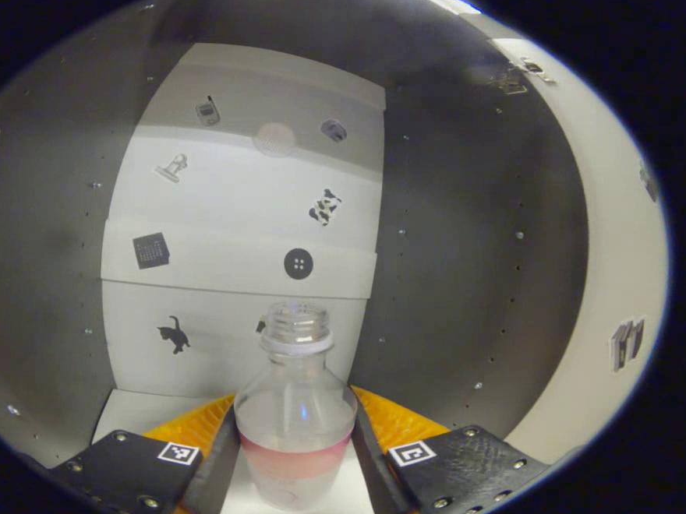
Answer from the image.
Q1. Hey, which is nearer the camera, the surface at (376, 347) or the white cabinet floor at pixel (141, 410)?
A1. the white cabinet floor at pixel (141, 410)

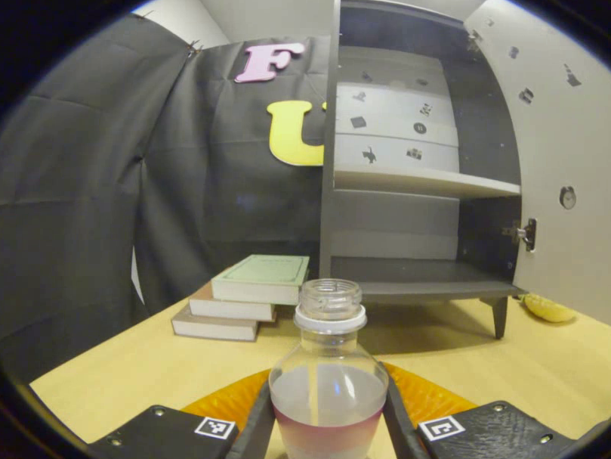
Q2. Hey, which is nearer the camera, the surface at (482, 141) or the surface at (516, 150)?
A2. the surface at (516, 150)

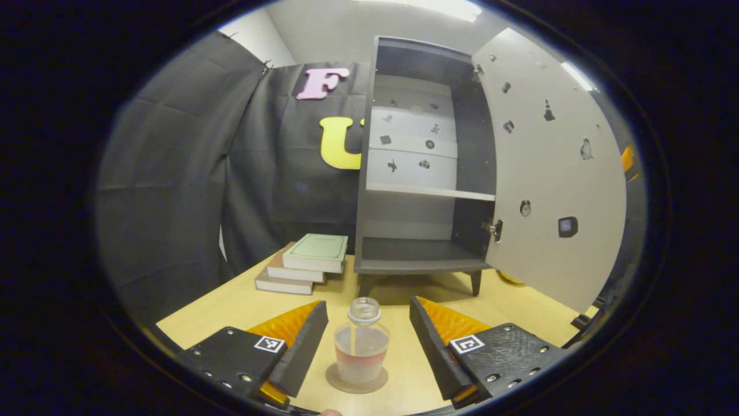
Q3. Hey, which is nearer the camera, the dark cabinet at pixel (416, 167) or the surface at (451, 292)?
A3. the surface at (451, 292)

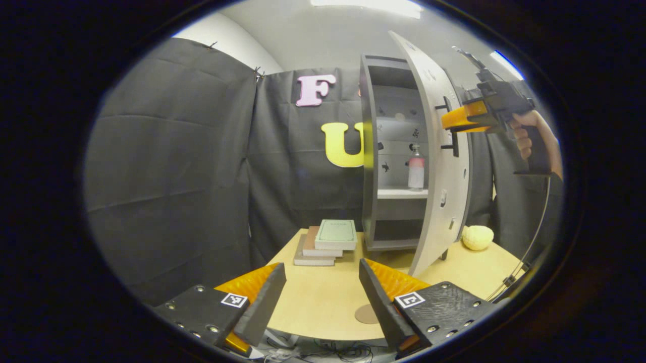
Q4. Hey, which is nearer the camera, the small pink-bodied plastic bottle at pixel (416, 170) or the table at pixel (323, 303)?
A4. the table

